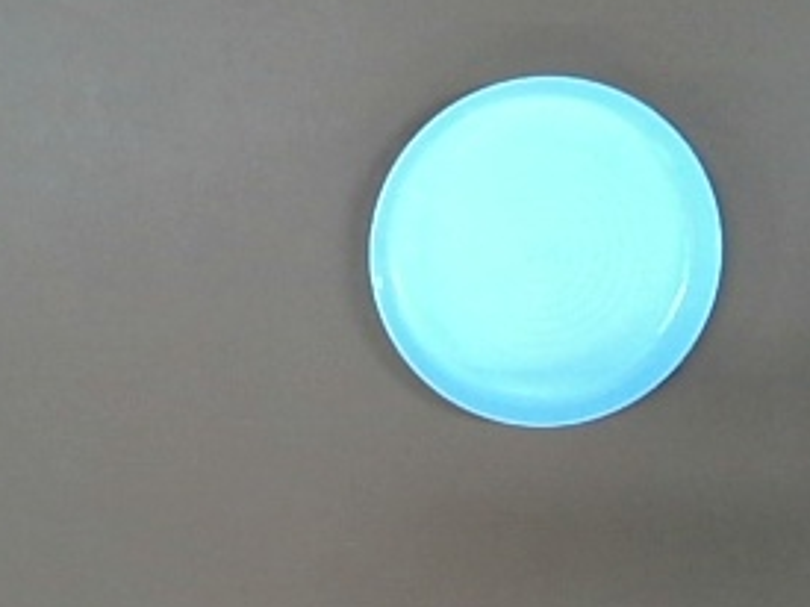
the blue plate camera distance: 24.0 in
width of the blue plate in scene: 7.3 in
